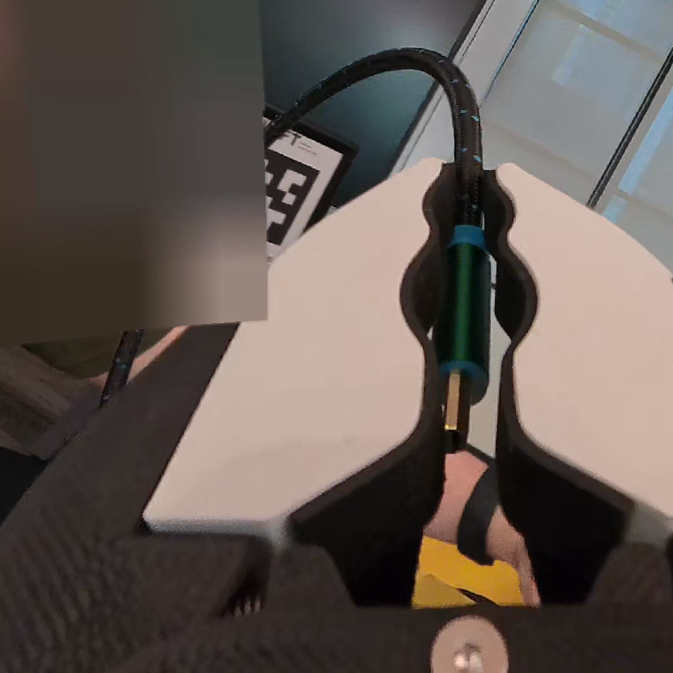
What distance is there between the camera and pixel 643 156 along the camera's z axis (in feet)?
9.26

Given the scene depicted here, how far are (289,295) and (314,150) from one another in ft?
3.48

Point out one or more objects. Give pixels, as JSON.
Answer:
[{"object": "green-barrelled hdmi cable plug", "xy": [462, 303]}]

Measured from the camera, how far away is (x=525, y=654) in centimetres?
5.4

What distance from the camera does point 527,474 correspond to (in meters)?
0.07

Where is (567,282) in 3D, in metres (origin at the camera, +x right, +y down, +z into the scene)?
(0.034, -0.008, 0.090)

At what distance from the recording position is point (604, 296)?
87mm

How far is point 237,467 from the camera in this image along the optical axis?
77mm

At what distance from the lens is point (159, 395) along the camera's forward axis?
86 mm

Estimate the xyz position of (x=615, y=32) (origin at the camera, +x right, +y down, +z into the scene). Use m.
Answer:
(1.342, -1.469, 2.762)

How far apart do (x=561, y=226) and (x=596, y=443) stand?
4.2 centimetres

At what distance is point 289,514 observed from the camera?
0.07 metres

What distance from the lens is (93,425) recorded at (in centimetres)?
8.4
